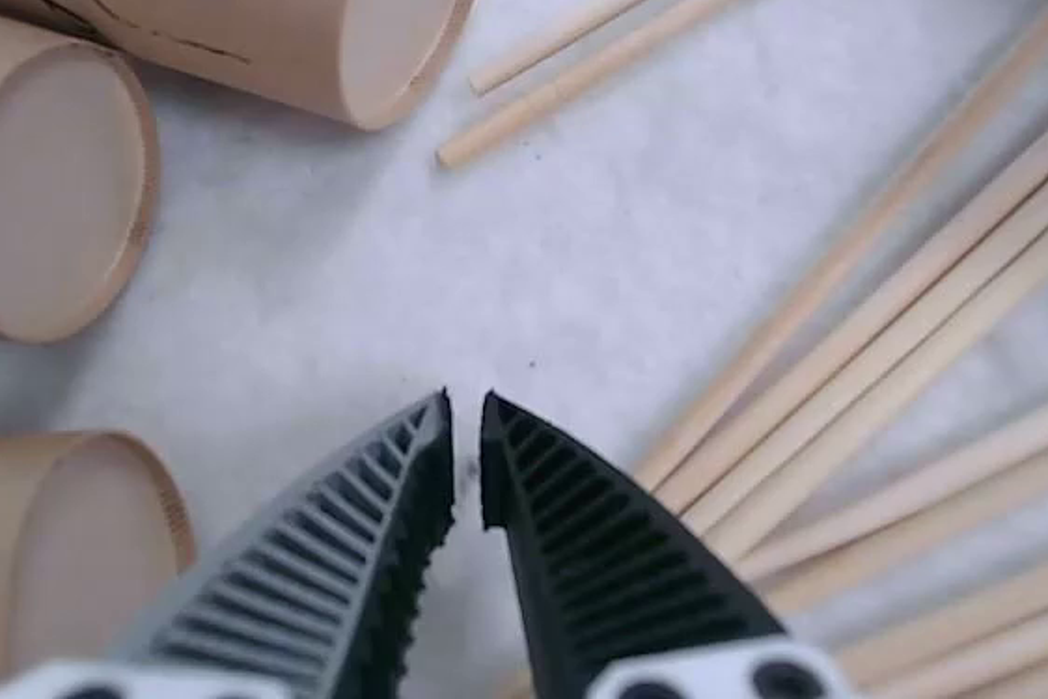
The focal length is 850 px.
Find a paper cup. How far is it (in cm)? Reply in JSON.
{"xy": [28, 129], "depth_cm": 13.2}
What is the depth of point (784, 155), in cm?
14.9
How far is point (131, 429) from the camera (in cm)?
16.1
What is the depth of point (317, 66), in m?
0.127
